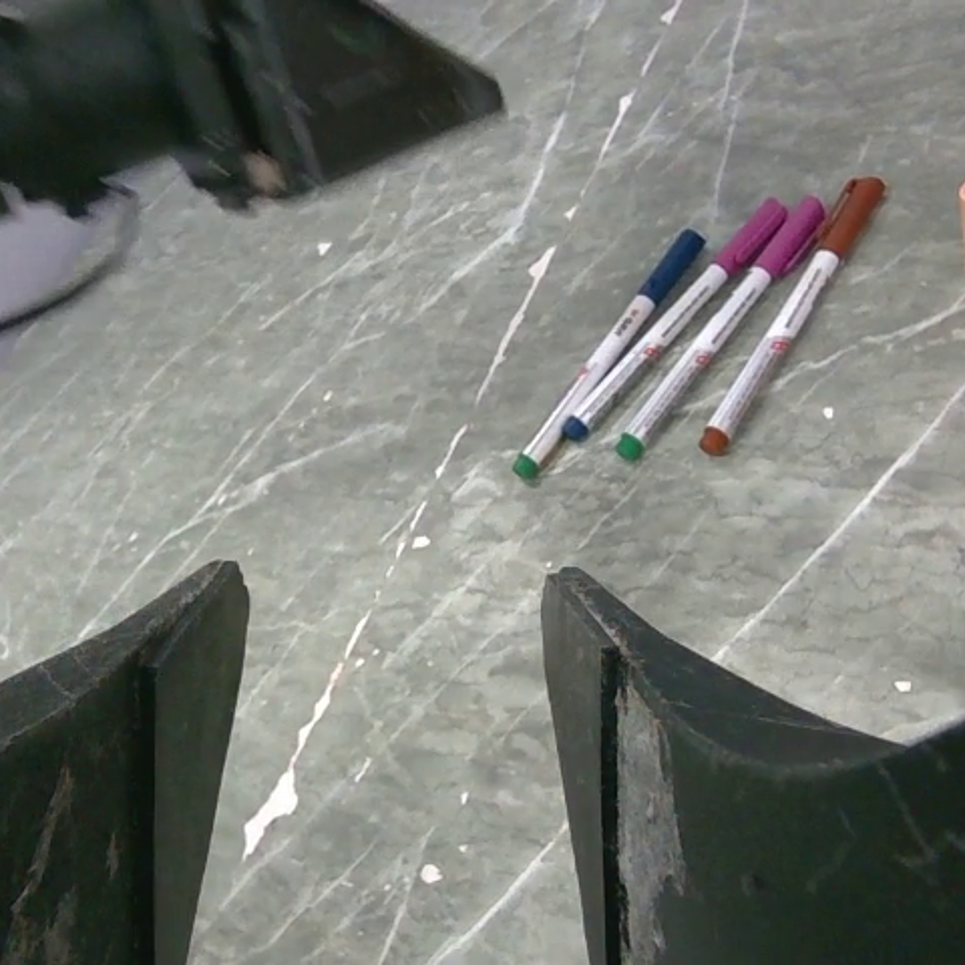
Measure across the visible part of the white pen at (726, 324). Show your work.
Real size: about 14.0 cm
Edge pixels: (624, 456), (821, 204)
Size in pixels = sqrt((821 - 624)^2 + (456 - 204)^2) = 320 px
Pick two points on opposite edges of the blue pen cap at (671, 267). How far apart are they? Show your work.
Real size: about 3.8 cm
Edge pixels: (650, 299), (696, 233)
Size in pixels = sqrt((696 - 650)^2 + (299 - 233)^2) = 80 px
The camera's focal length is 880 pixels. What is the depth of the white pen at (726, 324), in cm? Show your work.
Distance = focal length * real size / size in pixels = 880 * 14.0 / 320 = 38.5 cm
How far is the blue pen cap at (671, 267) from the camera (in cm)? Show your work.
Distance = focal length * real size / size in pixels = 880 * 3.8 / 80 = 41.8 cm
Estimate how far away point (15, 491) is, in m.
0.615
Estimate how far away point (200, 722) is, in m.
0.124
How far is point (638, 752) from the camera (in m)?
0.083
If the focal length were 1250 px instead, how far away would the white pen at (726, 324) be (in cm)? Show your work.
Distance = focal length * real size / size in pixels = 1250 * 14.0 / 320 = 54.7 cm
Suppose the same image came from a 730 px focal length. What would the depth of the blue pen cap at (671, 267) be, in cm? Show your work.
Distance = focal length * real size / size in pixels = 730 * 3.8 / 80 = 34.7 cm
